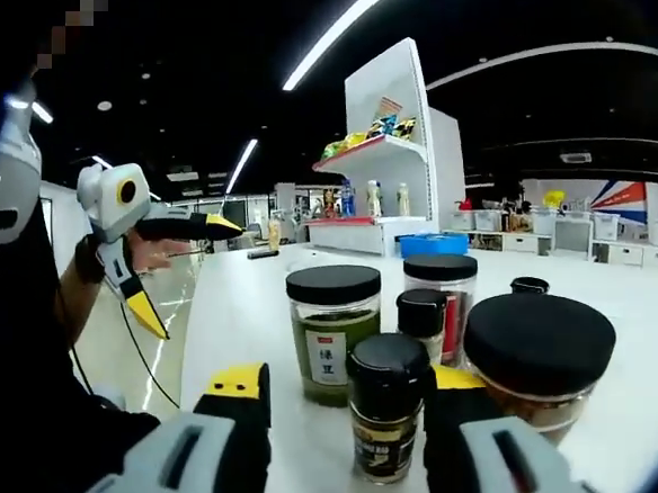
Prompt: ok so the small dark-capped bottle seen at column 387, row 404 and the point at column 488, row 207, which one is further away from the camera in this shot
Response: the point at column 488, row 207

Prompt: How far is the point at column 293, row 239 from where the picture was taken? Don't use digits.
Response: five hundred seventy-four centimetres

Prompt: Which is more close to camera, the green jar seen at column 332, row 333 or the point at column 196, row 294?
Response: the green jar seen at column 332, row 333

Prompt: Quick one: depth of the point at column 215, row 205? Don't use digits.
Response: six hundred fourteen centimetres

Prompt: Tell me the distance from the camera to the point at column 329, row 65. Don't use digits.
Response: two hundred thirty centimetres

